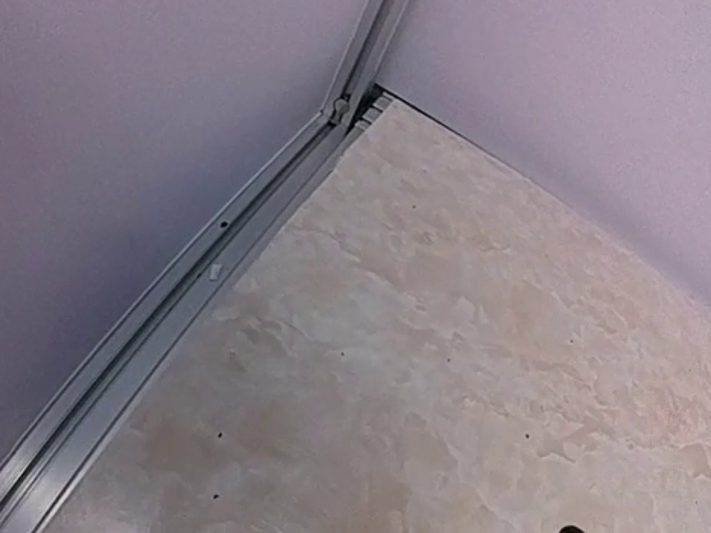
The estimated depth of point (681, 225) from the camera is 44 centimeters.
Comparing point (263, 514) with point (634, 427), the nearer to the camera is point (263, 514).
Between point (392, 55) and point (61, 53), the greater distance from the camera belongs to point (392, 55).
Of point (131, 301) and point (383, 205), the one with the larger depth is point (383, 205).
